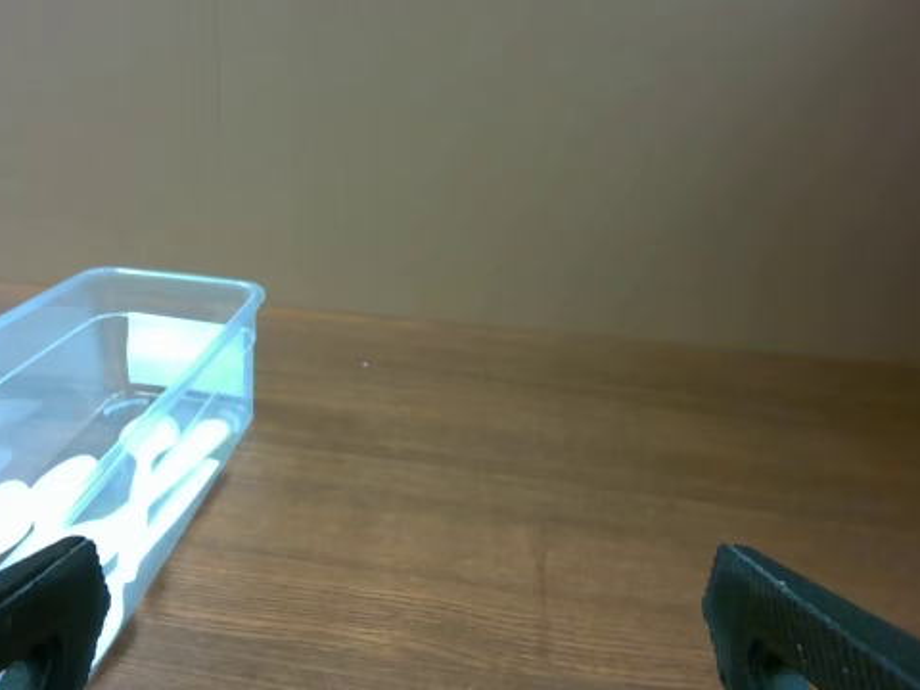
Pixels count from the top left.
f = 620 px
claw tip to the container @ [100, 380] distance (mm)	417
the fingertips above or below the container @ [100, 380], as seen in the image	below
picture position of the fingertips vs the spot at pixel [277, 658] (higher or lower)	higher
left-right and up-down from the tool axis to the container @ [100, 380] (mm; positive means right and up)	(-223, -140)
